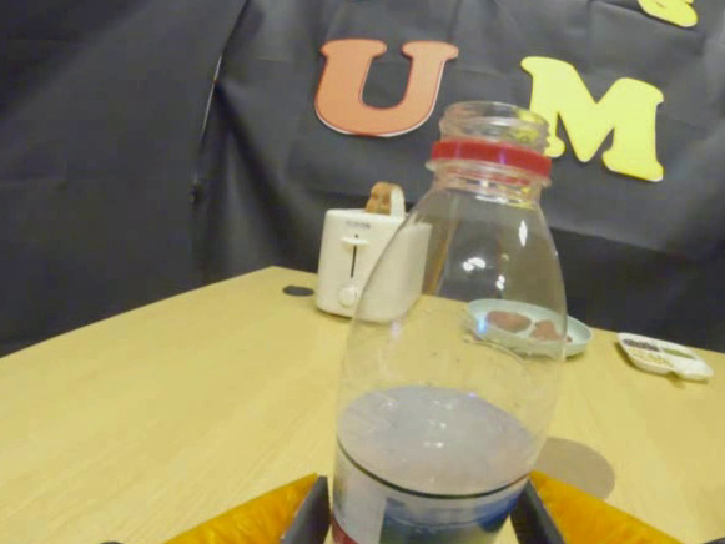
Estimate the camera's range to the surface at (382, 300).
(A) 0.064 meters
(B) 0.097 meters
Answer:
B
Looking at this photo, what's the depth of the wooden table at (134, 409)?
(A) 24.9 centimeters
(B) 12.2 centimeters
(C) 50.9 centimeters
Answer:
A
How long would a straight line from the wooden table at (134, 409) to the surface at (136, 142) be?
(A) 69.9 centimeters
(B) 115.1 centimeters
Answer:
A
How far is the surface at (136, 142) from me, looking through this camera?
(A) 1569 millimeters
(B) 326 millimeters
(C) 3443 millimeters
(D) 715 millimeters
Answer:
D
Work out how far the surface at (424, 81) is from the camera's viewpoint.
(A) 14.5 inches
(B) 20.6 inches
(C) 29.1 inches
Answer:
C
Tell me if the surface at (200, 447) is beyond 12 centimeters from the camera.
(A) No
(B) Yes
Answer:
B
